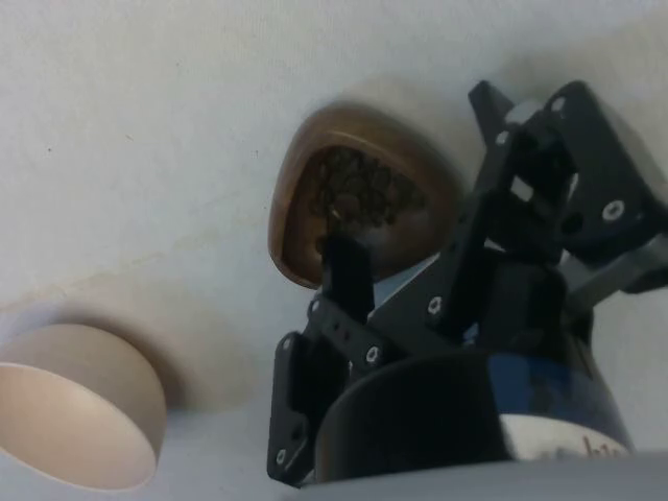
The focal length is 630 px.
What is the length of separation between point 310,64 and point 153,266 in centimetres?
15.0

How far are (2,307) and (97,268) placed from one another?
0.289 ft

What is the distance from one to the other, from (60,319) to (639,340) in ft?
1.049

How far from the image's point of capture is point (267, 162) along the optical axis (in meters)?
0.278

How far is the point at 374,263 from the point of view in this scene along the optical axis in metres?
0.284

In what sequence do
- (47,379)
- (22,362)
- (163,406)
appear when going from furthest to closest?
(47,379)
(163,406)
(22,362)

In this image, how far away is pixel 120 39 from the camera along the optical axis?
0.255 meters

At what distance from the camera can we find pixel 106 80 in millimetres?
269

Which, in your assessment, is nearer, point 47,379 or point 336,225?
point 336,225

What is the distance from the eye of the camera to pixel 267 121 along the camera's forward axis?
0.868 ft

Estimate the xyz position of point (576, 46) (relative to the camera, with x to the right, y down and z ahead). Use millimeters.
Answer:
(82, -74, 219)

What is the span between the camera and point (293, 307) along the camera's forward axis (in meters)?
0.335

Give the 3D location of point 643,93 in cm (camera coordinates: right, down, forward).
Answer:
(10.7, -5.9, 22.4)

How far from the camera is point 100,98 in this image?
0.276 m

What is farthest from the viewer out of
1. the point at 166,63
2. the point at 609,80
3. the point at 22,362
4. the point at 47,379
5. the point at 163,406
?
the point at 47,379

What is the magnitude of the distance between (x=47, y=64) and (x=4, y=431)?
23.8cm

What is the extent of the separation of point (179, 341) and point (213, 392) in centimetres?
4.7

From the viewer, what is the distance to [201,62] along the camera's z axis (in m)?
0.254

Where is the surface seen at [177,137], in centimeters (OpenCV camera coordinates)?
(-7.0, -5.5, 28.0)

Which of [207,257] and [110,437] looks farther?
[110,437]

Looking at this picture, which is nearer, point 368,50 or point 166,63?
point 368,50

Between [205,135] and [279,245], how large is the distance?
5.8 cm

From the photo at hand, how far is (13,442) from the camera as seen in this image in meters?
0.395
